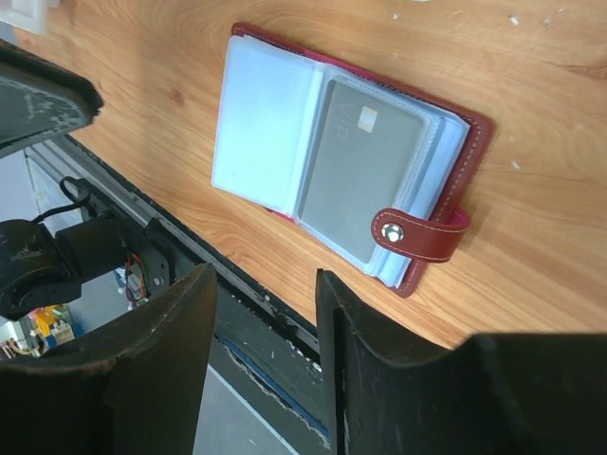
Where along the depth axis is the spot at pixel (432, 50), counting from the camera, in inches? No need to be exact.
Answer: 7
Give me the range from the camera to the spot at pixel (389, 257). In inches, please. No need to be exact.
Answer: 9
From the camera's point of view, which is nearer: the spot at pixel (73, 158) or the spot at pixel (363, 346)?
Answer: spot at pixel (363, 346)
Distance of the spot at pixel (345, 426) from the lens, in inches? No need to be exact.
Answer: 3
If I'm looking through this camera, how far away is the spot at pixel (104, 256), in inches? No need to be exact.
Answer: 17
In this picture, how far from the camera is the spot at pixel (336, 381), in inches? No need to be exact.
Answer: 3
